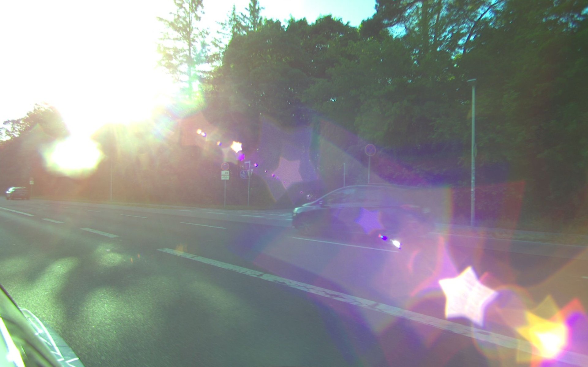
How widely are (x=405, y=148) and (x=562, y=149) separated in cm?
705

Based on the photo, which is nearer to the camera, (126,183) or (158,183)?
(158,183)

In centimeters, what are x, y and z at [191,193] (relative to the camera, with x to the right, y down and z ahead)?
(-896, 100, 2789)

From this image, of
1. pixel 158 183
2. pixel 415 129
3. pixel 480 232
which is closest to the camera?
pixel 480 232

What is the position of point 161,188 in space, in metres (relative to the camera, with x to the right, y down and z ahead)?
(-13.02, 0.62, 31.02)

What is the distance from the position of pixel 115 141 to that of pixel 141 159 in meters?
6.05

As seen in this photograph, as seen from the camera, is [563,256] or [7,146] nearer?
[563,256]

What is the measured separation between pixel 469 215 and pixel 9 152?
301ft

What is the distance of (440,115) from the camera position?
16.1m

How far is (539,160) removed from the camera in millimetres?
12593

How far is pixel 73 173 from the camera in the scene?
4611cm

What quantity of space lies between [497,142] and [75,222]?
1925cm

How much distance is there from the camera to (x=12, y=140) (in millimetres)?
75359

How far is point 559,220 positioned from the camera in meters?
11.6

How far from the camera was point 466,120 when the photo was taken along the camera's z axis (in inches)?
575

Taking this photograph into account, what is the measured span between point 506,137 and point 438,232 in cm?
903

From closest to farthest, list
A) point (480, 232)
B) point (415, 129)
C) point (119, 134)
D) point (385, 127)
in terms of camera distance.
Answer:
point (480, 232), point (385, 127), point (415, 129), point (119, 134)

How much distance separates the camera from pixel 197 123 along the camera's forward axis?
28.6 meters

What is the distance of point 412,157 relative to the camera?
15.5 m

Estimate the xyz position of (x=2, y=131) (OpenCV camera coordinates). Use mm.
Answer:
(-65780, -11496, 70055)

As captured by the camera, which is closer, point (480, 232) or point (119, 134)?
point (480, 232)

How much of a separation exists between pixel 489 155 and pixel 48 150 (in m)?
52.9

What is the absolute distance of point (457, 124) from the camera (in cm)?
1364
